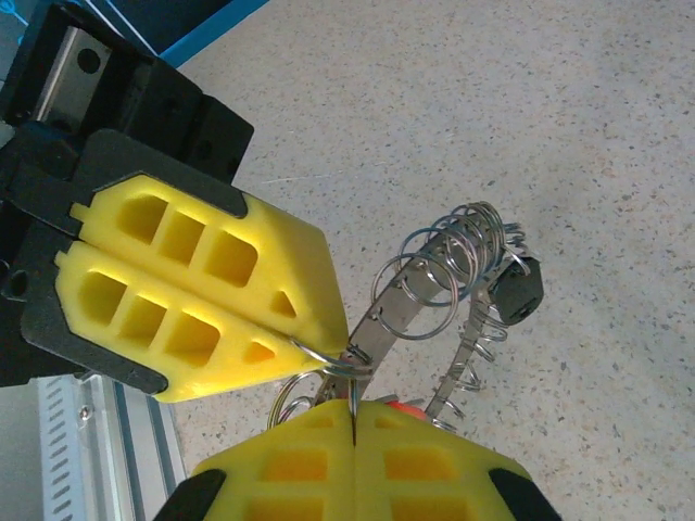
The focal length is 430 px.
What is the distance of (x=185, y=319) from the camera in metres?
0.096

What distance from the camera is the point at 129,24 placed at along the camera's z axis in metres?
0.544

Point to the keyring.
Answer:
[381, 320]

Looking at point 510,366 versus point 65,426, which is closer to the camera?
point 510,366

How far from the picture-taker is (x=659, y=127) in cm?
28.1

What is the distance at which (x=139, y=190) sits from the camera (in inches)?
3.75

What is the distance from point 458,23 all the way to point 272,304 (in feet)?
1.289

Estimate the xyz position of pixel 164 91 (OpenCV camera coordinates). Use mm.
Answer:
(-56, -53, 128)

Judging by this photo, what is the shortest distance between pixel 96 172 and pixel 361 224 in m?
0.249

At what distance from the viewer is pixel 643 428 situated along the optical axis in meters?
0.219

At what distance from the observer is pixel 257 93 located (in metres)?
0.452

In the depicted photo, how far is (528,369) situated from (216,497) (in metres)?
0.232

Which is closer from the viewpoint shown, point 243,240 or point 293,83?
point 243,240

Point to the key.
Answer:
(407, 409)

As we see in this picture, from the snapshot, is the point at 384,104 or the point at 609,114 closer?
the point at 609,114

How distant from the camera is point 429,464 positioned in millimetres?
71

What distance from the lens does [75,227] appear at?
0.097 meters

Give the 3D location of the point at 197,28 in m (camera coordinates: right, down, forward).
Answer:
(-0.206, -0.320, 0.569)

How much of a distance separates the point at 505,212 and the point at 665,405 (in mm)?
145
